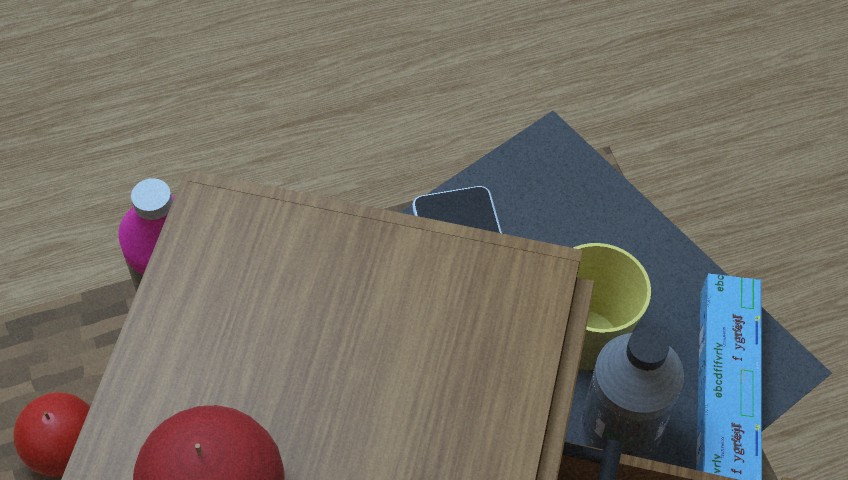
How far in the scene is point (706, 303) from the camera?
1.140 metres

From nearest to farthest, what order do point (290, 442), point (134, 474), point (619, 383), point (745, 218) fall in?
point (134, 474)
point (290, 442)
point (619, 383)
point (745, 218)

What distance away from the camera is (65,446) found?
1042 millimetres

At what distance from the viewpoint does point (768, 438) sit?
194.0 centimetres

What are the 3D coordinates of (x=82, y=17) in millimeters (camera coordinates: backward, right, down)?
(-2344, -600, -391)

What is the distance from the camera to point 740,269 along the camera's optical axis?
2.090 m

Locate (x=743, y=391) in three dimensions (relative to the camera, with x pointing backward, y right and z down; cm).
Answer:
(-109.2, 26.2, 12.4)

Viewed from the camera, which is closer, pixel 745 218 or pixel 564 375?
pixel 564 375

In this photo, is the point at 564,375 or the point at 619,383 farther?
the point at 619,383

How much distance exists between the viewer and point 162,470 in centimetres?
65.8

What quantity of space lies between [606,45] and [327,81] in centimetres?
49.0

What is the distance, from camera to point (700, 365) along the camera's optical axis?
3.715 feet

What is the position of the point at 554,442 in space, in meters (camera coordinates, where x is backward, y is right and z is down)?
(-0.753, 0.074, 0.114)

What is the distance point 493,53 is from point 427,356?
5.241 ft

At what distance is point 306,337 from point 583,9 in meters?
1.698

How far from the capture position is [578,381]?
1.133 meters

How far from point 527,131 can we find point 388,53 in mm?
1074

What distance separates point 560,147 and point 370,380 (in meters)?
0.552

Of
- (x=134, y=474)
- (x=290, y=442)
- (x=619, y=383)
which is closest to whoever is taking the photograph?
(x=134, y=474)

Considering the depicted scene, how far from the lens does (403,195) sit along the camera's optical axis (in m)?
2.155

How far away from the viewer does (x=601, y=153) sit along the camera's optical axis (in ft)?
4.136

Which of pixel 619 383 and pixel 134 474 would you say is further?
pixel 619 383

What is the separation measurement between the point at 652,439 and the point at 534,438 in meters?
0.341
